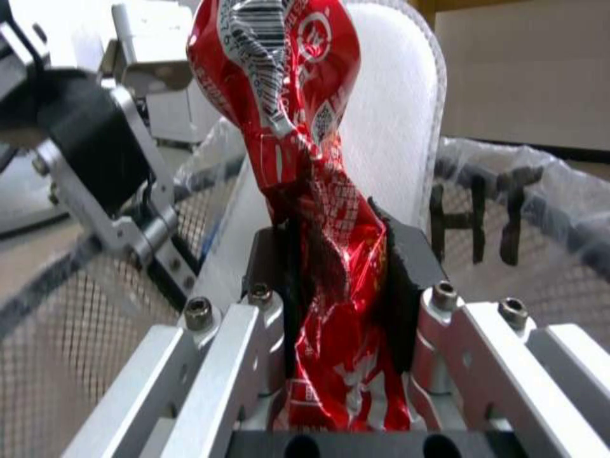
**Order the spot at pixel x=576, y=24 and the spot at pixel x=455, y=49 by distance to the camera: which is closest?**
The spot at pixel x=576, y=24

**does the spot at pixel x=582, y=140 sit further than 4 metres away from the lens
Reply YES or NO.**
NO

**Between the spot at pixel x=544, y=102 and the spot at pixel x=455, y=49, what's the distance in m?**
0.50 metres

